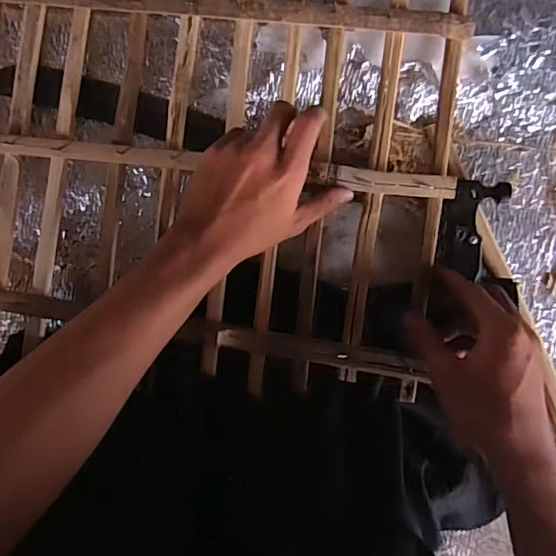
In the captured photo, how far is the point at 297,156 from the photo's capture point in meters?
0.365

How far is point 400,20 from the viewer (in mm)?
425

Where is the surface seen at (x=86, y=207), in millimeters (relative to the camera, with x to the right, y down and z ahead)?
(-190, -72, 476)

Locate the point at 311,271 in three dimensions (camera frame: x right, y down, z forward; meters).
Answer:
(0.029, -0.009, 0.447)

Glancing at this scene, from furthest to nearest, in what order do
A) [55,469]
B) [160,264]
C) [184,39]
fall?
[184,39] > [160,264] > [55,469]

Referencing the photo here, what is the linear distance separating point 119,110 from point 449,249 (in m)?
0.333

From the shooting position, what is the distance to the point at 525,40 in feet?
1.475

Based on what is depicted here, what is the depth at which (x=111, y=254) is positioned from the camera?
44.9cm

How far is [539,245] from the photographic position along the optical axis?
48.6 centimetres

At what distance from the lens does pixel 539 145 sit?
474 mm

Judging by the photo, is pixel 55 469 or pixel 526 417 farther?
pixel 526 417

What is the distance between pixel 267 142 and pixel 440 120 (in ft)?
0.583

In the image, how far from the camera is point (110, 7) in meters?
0.429

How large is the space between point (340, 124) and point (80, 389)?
0.329 m

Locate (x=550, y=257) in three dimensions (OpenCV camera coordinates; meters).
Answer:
(0.259, -0.024, 0.487)

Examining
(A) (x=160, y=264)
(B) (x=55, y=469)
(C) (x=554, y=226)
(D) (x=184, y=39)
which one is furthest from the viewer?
(C) (x=554, y=226)

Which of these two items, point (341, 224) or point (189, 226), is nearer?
point (189, 226)

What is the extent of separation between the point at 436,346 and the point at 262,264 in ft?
0.519

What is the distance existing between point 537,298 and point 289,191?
0.922ft

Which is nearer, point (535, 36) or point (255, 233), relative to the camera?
point (255, 233)

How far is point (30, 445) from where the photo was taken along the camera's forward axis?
292 millimetres

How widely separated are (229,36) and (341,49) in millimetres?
105

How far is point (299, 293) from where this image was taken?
448 millimetres
